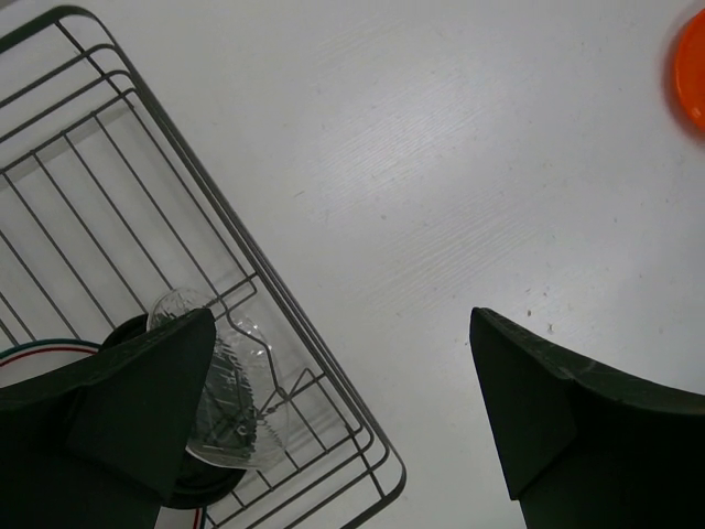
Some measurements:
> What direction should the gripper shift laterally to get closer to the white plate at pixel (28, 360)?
Left
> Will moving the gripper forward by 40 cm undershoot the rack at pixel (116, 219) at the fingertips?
No
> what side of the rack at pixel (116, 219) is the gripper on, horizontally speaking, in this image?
Right
